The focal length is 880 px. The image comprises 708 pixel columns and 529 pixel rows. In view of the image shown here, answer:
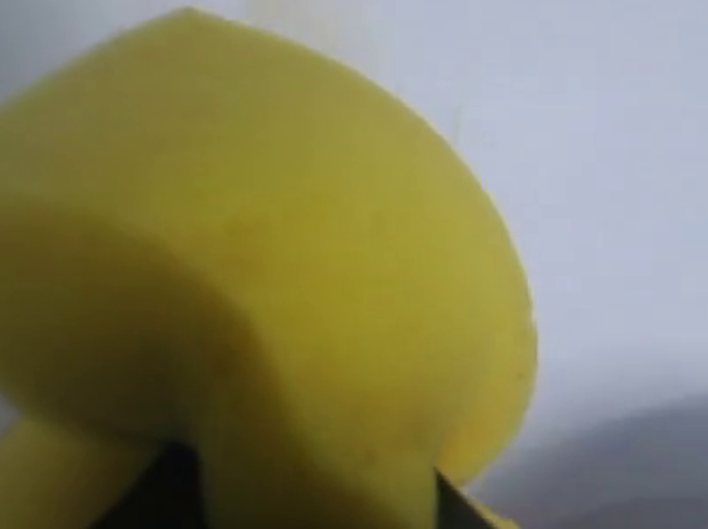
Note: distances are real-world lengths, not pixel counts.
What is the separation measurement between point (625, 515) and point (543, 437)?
0.030 metres

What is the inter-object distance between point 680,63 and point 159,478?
0.201 meters

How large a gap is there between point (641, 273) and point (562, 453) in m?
0.052

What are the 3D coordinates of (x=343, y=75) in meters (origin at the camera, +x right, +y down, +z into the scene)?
(-0.003, -0.046, 0.212)

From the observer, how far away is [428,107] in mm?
224

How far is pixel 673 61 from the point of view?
250 millimetres

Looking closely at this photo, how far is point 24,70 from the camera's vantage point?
0.627ft

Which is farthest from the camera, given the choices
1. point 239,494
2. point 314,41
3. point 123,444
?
point 314,41

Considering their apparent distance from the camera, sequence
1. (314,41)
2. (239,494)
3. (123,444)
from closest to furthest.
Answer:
(239,494) → (123,444) → (314,41)

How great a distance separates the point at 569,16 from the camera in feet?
0.790

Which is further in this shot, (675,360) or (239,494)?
(675,360)

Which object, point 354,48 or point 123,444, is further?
point 354,48

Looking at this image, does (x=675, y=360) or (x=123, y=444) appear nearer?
(x=123, y=444)

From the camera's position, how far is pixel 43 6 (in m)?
0.194

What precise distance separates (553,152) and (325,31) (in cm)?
6.8

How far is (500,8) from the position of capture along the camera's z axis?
23.4cm

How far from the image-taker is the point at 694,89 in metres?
0.252

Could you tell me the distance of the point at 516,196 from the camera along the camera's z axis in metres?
0.230

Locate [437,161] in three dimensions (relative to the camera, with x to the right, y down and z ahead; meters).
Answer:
(0.020, -0.025, 0.219)

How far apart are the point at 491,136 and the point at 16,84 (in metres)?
0.116

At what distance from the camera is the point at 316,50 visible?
0.705ft

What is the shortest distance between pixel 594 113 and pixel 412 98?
0.052 metres

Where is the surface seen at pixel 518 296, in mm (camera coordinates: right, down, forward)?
(40, 8, 222)
